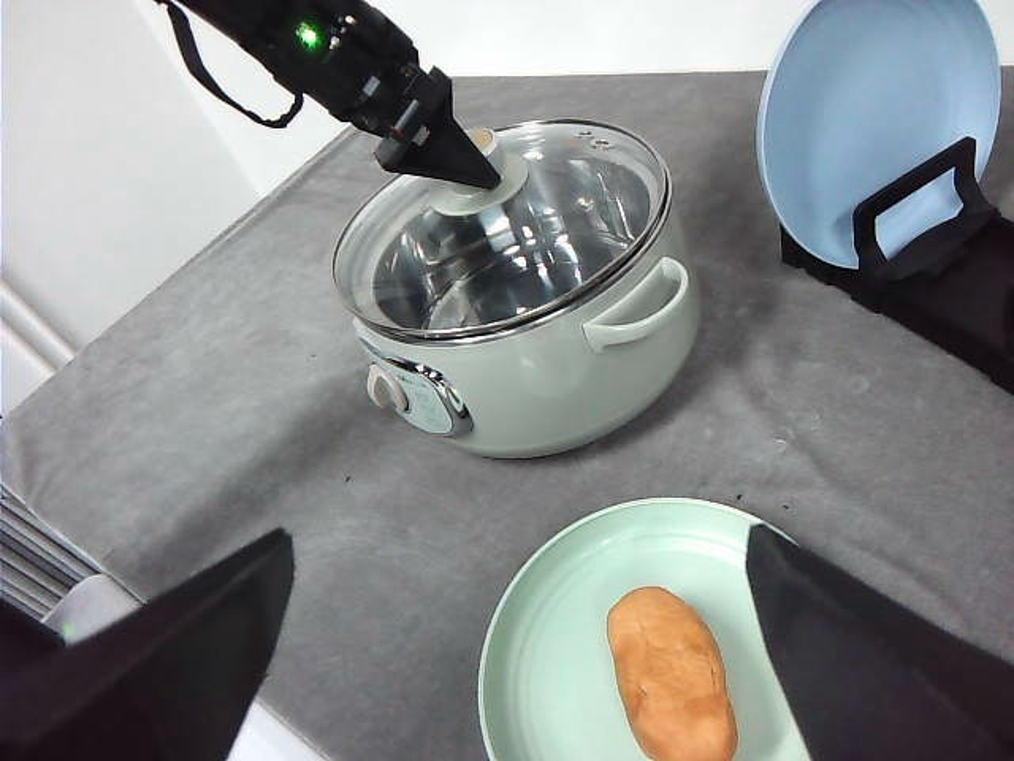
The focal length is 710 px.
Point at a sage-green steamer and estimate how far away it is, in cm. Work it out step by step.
Position in the image: (539, 365)
Endpoints: (480, 129), (552, 454)
Span in pixels = √((552 − 480)² + (454 − 129)²) = 333 px
Physical span ≈ 22.1 cm
Depth = focal length × physical span ÷ span in pixels = 710 × 22.1 ÷ 333 = 47.1 cm
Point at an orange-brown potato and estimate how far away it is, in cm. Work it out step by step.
Position in the image: (670, 674)
Endpoints: (618, 689), (723, 665)
Span in pixels = √((723 − 618)² + (689 − 665)²) = 108 px
Physical span ≈ 5.1 cm
Depth = focal length × physical span ÷ span in pixels = 710 × 5.1 ÷ 108 = 33.5 cm
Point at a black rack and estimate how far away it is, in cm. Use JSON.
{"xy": [937, 270], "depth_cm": 50.9}
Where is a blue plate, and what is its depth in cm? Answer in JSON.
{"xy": [870, 97], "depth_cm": 50.9}
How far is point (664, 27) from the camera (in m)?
0.837
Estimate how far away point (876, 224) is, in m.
0.522
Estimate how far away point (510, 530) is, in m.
0.489
